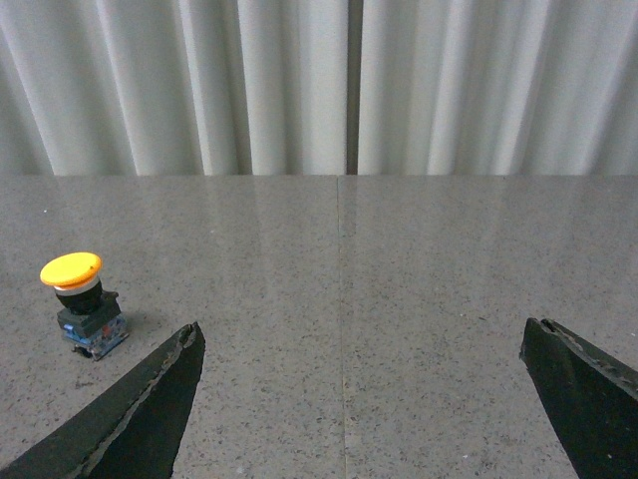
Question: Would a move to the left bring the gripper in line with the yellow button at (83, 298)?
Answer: Yep

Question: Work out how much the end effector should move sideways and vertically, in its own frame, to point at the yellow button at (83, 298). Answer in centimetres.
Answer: 17.5 centimetres to the left, 10.3 centimetres down

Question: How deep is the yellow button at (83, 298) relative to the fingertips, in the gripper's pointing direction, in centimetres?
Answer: 14.5 centimetres

